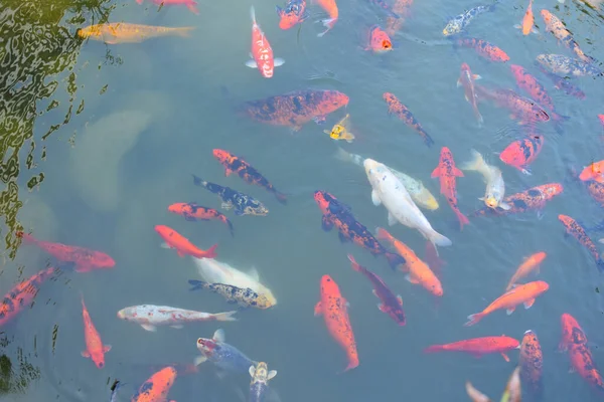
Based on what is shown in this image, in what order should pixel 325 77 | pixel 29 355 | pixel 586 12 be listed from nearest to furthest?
pixel 29 355 < pixel 325 77 < pixel 586 12

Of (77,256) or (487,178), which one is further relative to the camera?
(487,178)

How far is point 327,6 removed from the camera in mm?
8258

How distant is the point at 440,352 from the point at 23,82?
637 cm

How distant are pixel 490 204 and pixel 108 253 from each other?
4813mm

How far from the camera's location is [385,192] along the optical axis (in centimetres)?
624

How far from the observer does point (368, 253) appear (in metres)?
6.01

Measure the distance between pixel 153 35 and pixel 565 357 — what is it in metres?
7.15

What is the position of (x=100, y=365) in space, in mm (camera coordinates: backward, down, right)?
(-4984, 1692, -2074)

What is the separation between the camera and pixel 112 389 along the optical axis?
4891 millimetres

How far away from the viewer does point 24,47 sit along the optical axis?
6859 millimetres

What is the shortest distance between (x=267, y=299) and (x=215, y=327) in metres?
0.64

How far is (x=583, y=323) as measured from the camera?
19.1ft

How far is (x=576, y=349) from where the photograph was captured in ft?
17.9

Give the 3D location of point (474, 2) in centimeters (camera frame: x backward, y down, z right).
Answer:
(-902, -370, 321)

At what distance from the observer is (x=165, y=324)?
5.32 metres

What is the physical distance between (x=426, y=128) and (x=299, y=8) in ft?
9.40

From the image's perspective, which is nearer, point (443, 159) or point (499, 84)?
point (443, 159)

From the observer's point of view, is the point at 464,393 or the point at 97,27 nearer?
the point at 464,393

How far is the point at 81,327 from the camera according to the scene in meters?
5.15

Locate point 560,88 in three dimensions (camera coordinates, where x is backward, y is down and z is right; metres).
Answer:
(-7.97, -1.85, 4.24)

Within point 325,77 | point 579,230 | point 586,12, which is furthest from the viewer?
point 586,12

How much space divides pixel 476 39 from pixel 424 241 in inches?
164
